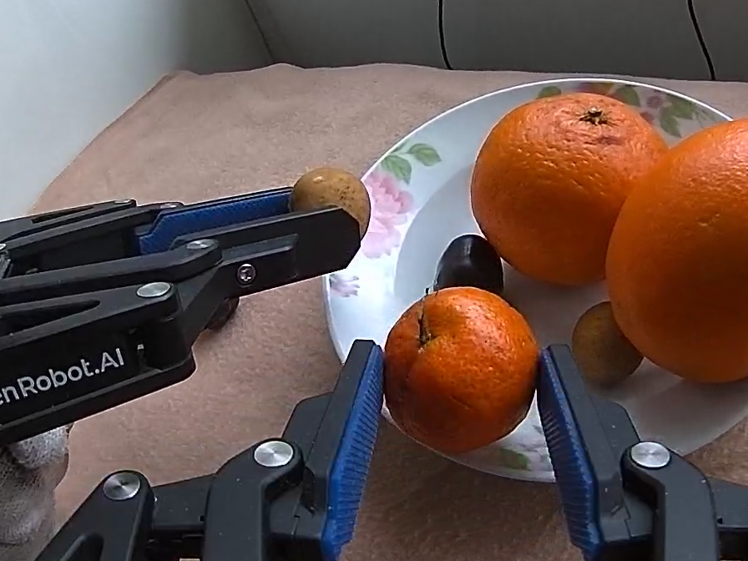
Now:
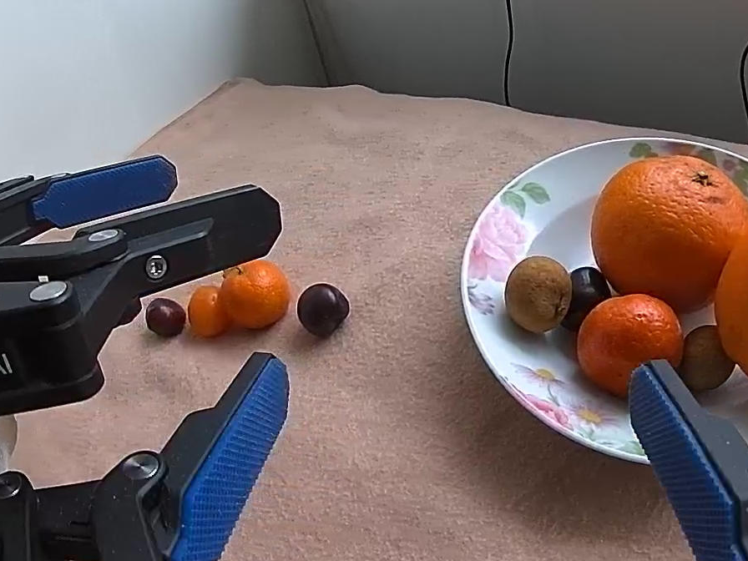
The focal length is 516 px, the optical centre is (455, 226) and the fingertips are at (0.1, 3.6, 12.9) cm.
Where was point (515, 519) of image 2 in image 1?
[384, 531]
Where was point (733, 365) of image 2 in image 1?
[634, 345]
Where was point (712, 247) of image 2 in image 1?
[604, 199]
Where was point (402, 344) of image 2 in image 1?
[288, 333]
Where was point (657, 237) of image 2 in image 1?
[532, 193]
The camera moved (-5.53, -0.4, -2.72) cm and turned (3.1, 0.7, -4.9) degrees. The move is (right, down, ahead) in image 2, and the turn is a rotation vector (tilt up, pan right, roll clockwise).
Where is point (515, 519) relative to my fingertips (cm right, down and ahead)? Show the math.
Match in image 1: (384, 531)
Lens distortion: too large to triangulate
Depth by eye: about 16.5 cm
Right of the camera: about 2.2 cm
Down from the camera: about 10.7 cm
Offset = (right, down, depth) - fingertips = (2.2, 10.7, 16.5) - (0.1, 3.6, 12.9) = (2.1, 7.1, 3.6) cm
Between the fingers? no
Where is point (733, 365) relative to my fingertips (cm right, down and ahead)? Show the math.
Match in image 1: (634, 345)
Lens distortion: too large to triangulate
Depth by eye: about 17.6 cm
Right of the camera: about 10.9 cm
Down from the camera: about 5.4 cm
Offset = (right, down, depth) - fingertips = (10.9, 5.4, 17.6) - (0.1, 3.6, 12.9) = (10.8, 1.8, 4.7) cm
Between the fingers? no
